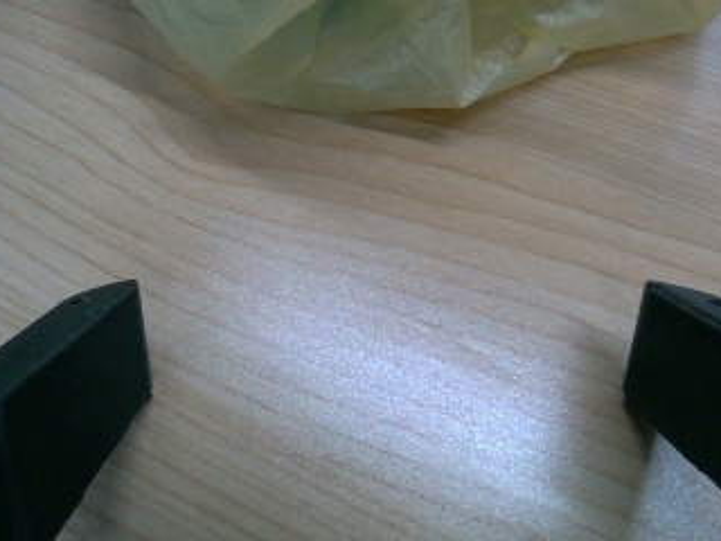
Looking at this photo, what's the depth of the surface at (253, 469)?
Its depth is about 3.7 inches.
Tell me the distance from the viewpoint to the surface at (276, 289).
Roughly 4.3 inches from the viewpoint.
What's the camera depth reading for the surface at (559, 294)?
Roughly 4.4 inches.
